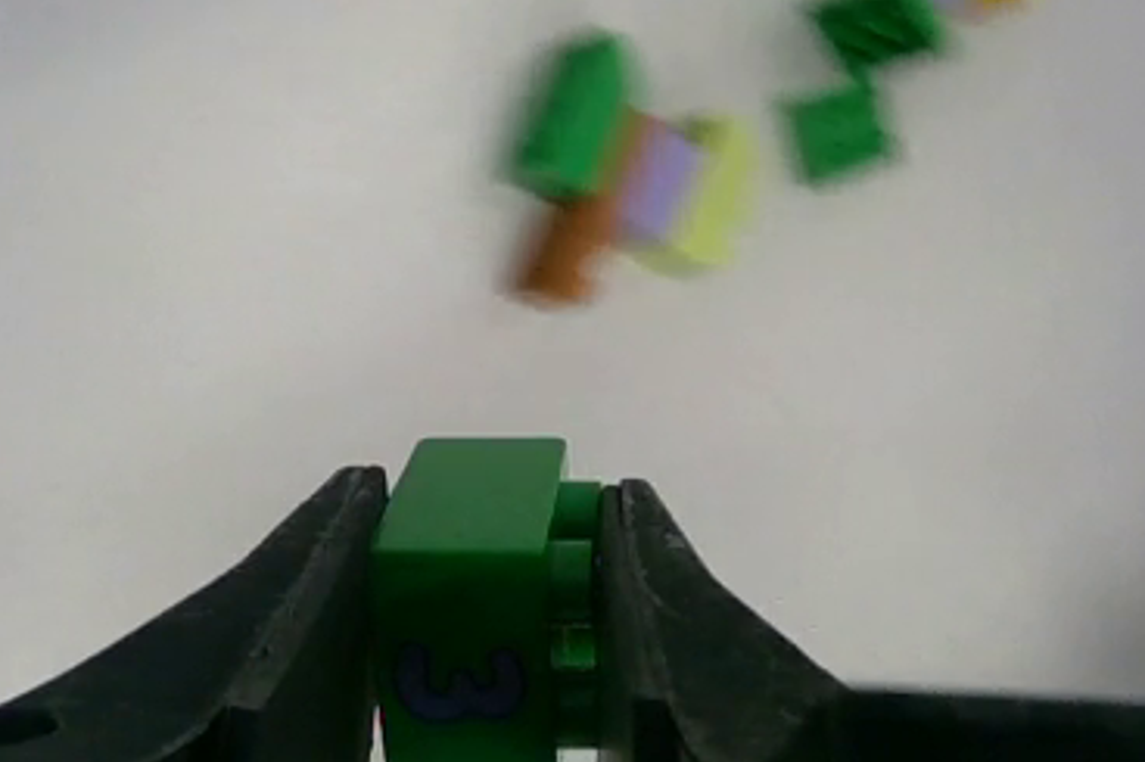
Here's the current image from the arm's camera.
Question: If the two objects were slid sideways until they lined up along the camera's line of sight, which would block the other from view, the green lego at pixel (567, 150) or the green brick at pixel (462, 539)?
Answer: the green brick

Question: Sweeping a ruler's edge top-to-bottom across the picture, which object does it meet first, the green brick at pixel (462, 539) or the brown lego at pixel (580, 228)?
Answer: the brown lego

